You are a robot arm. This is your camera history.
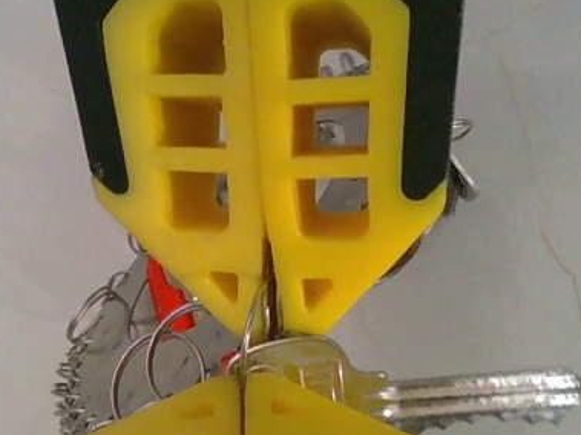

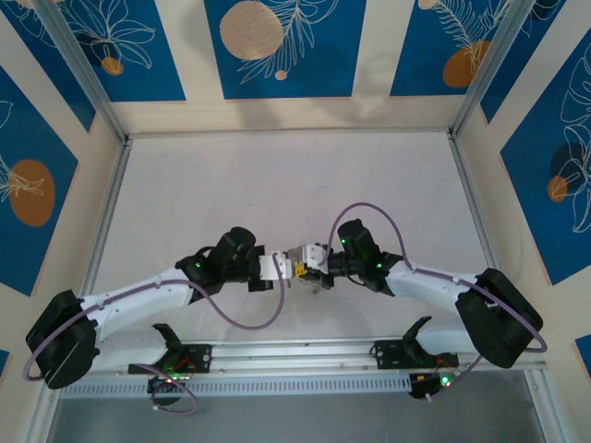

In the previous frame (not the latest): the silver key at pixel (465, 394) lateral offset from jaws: right 33 mm
